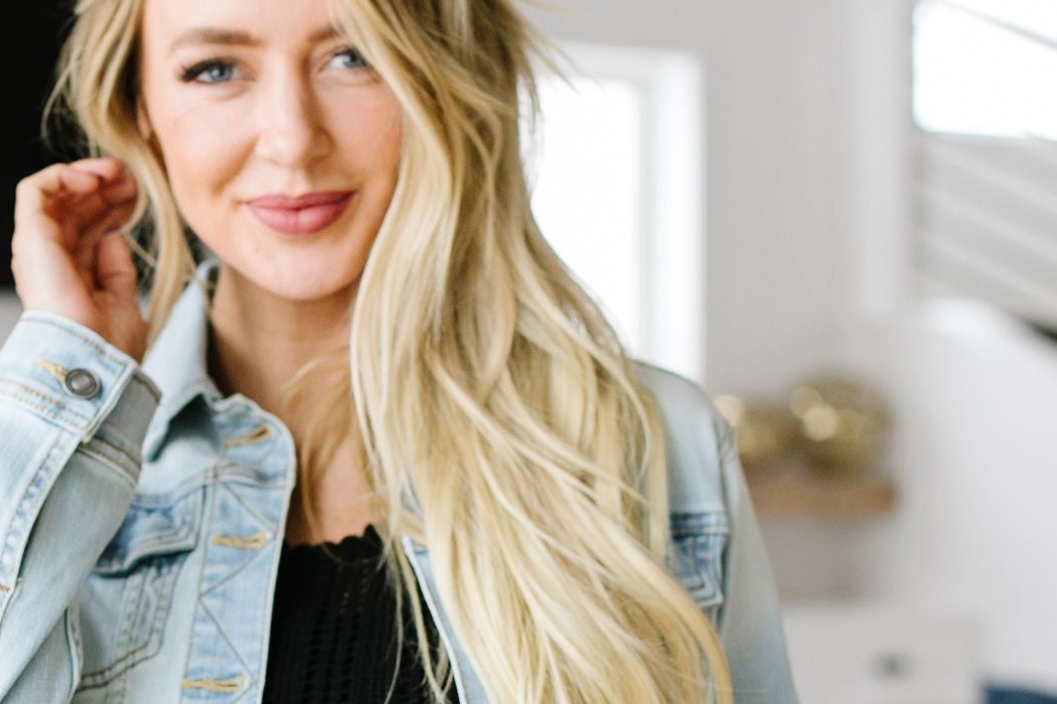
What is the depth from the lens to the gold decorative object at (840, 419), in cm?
699.6
